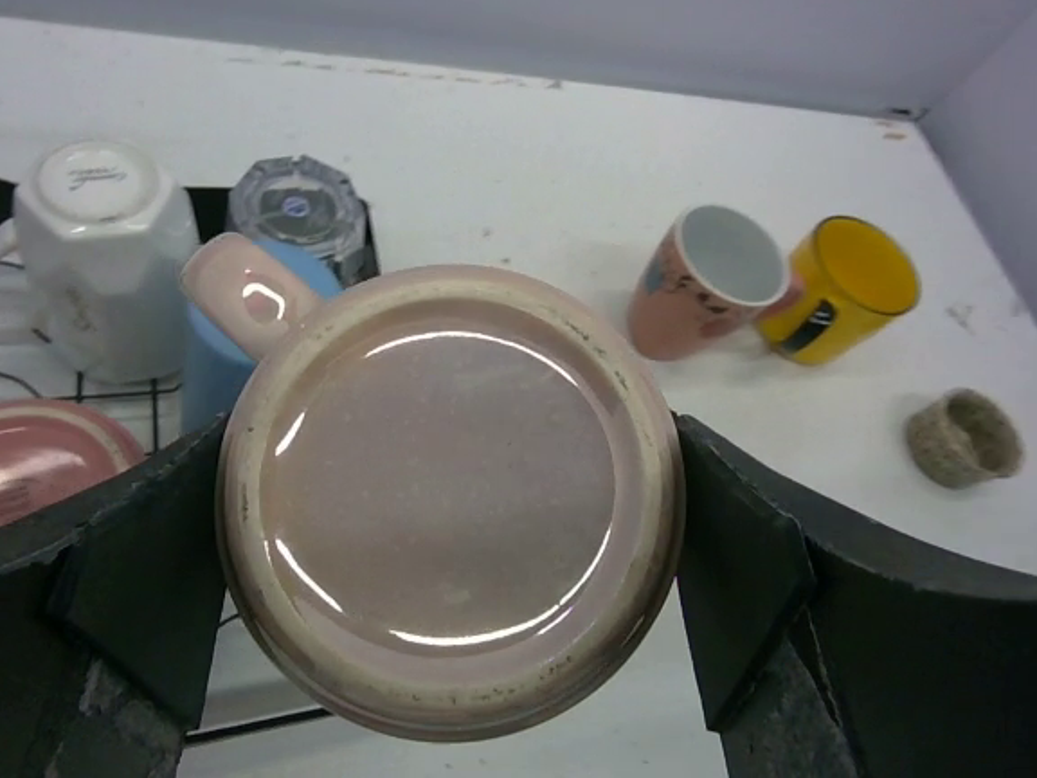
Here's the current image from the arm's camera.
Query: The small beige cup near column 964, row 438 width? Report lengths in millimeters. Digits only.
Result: 80
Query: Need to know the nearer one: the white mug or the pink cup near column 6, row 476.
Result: pink cup
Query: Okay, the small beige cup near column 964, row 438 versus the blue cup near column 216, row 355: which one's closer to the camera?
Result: blue cup
